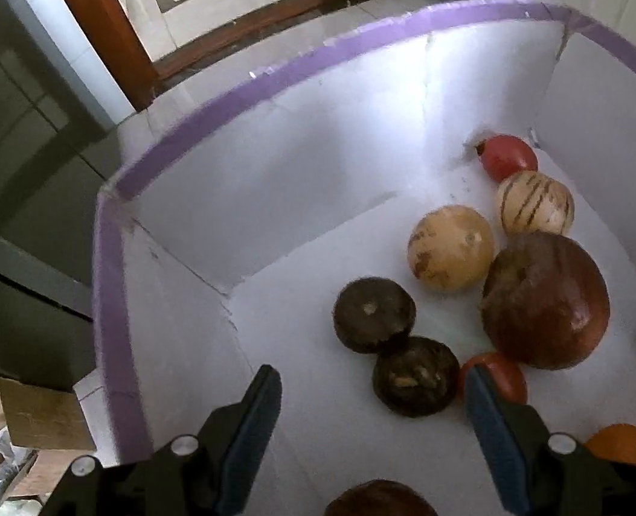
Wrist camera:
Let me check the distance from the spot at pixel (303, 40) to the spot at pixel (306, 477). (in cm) 121.4 cm
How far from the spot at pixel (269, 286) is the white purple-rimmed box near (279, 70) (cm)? 12.3 cm
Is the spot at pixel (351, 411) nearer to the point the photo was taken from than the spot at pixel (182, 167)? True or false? False
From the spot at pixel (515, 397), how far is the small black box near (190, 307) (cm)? No small black box visible
